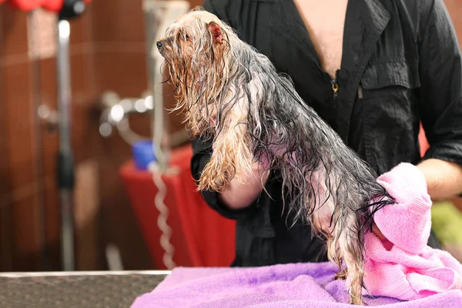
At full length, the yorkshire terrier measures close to 0.5m.
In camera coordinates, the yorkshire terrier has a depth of 1.4m.
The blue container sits 2.6m from the camera.
